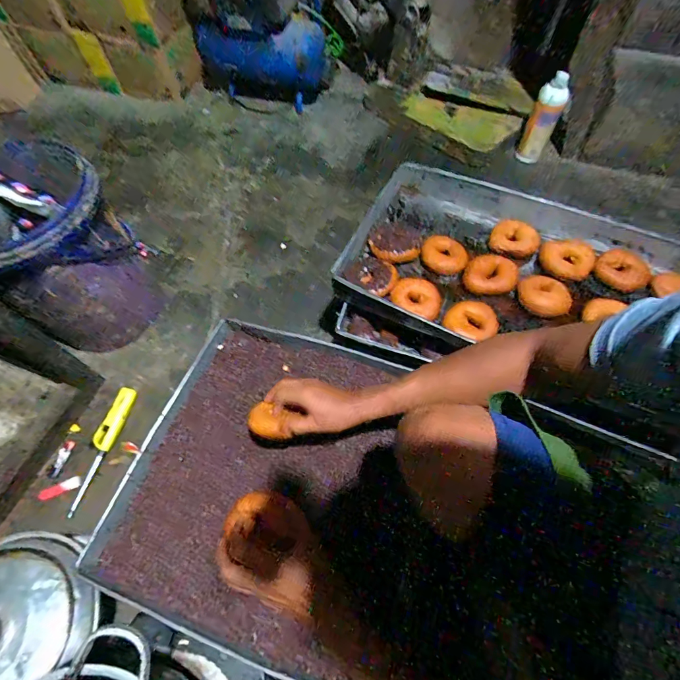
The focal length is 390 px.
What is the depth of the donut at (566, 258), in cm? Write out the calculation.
Opposite edges: (537, 258), (596, 258)
Real span: about 11.5 cm
Span in pixels = 596 - 537 = 59 px
Depth = focal length * real span / span in pixels = 390 * 11.5 / 59 = 76.0 cm
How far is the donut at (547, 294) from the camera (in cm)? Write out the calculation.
Opposite edges: (516, 296), (571, 296)
Real span: about 10.3 cm
Span in pixels = 571 - 516 = 55 px
Depth = focal length * real span / span in pixels = 390 * 10.3 / 55 = 73.0 cm
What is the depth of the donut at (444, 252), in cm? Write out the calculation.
Opposite edges: (420, 255), (468, 255)
Real span: about 10.0 cm
Span in pixels = 468 - 420 = 48 px
Depth = focal length * real span / span in pixels = 390 * 10.0 / 48 = 81.2 cm
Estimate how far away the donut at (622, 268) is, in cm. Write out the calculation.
Opposite edges: (593, 272), (651, 272)
Real span: about 11.4 cm
Span in pixels = 651 - 593 = 58 px
Depth = focal length * real span / span in pixels = 390 * 11.4 / 58 = 76.7 cm
